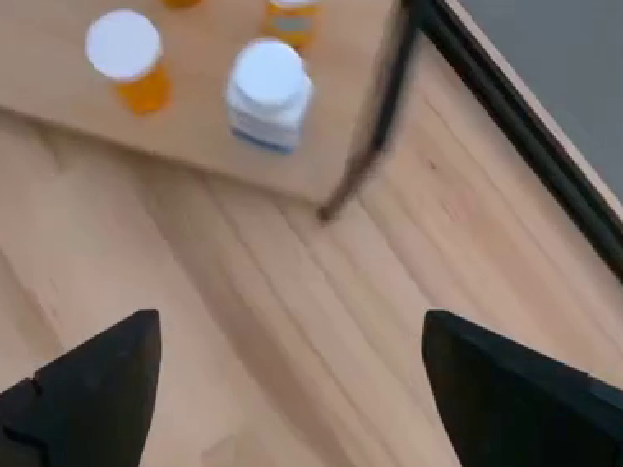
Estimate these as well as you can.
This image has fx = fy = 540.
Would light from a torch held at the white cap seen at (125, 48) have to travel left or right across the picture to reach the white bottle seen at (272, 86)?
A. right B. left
A
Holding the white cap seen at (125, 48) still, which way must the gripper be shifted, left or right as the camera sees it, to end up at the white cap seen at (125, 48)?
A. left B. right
A
